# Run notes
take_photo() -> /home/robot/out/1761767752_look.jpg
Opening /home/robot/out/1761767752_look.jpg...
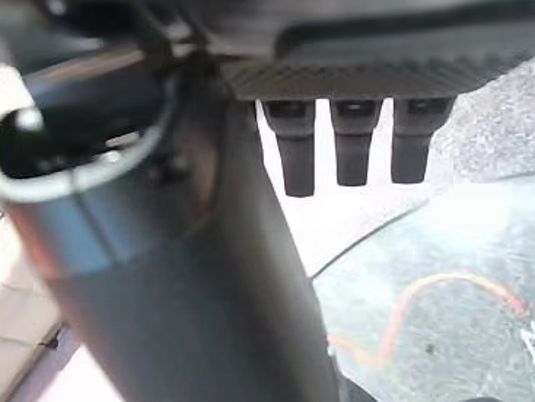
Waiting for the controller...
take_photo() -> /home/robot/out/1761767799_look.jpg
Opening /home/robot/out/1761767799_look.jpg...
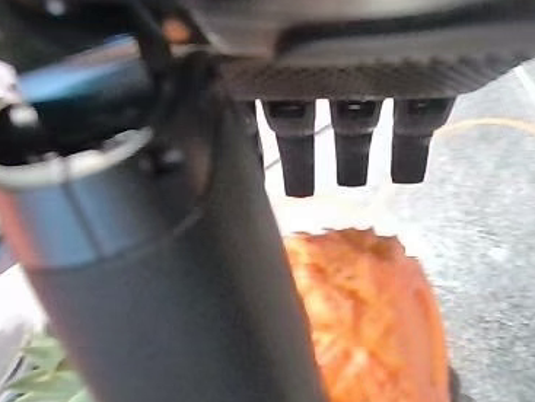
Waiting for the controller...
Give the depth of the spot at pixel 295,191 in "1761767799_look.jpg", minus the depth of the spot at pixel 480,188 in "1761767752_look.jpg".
-12.6 cm.
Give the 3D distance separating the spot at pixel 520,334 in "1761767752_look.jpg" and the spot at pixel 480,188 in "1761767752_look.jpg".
~10.0 cm.
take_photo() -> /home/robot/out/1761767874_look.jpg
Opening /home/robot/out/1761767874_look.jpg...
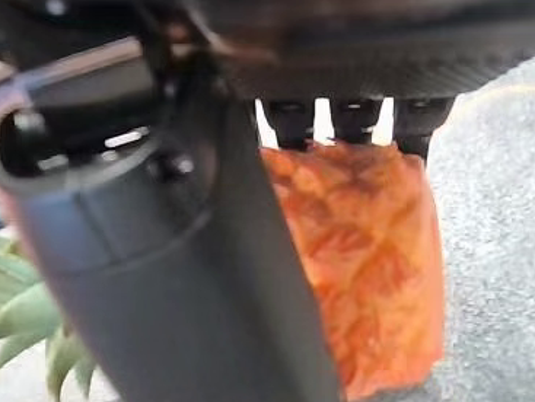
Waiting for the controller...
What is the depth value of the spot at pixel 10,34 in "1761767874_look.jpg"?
~5.1 cm.
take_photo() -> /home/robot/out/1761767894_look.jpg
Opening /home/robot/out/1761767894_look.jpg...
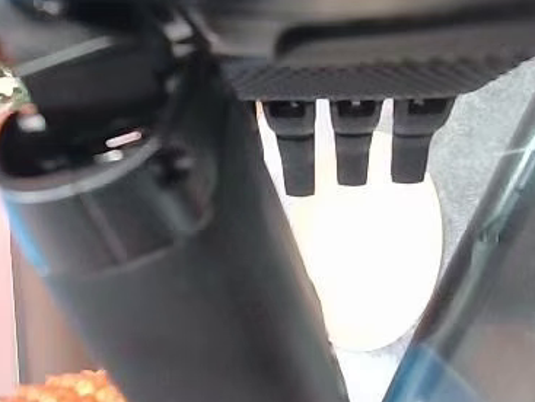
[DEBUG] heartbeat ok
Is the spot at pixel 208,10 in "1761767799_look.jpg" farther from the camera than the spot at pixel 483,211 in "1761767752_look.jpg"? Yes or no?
No.
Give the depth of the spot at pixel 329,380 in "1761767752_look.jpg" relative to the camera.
~7.8 cm.
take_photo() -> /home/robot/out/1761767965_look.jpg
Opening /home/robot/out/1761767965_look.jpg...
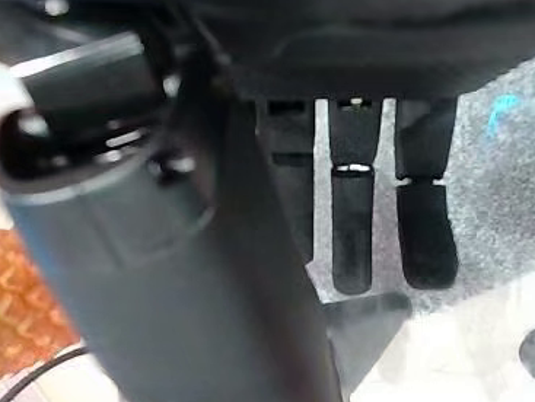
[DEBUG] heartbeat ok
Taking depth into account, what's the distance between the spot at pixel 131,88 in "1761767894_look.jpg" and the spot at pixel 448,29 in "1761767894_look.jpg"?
~3.9 cm.
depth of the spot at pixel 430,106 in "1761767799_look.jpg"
~11.1 cm.
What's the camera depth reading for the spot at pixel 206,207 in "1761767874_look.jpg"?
~5.0 cm.
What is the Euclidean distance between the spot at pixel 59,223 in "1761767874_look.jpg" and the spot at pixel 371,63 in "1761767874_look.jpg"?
~4.4 cm.
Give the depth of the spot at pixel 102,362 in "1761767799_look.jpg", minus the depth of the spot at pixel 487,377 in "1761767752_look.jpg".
-18.3 cm.
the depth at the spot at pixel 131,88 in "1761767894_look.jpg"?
~5.2 cm.
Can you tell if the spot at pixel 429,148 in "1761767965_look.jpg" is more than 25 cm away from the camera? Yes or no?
No.
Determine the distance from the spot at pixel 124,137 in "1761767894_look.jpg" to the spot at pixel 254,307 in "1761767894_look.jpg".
~2.8 cm.
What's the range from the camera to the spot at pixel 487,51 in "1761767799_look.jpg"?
~5.8 cm.
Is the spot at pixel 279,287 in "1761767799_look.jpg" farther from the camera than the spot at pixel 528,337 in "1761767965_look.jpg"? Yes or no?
No.
